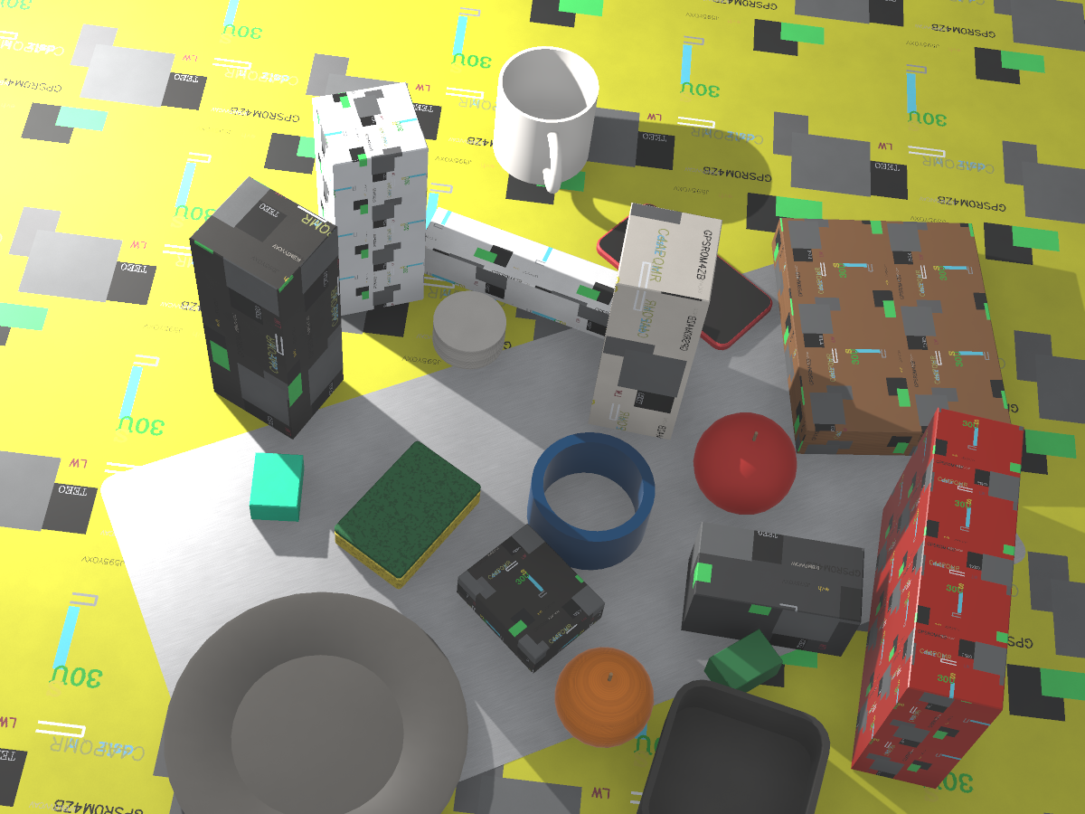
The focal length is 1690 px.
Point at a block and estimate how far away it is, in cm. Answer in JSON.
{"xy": [277, 487], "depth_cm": 127.6}
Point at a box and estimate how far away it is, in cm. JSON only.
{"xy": [373, 193], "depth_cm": 126.5}
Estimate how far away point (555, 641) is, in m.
1.224
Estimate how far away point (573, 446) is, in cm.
129.0
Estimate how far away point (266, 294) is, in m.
1.167
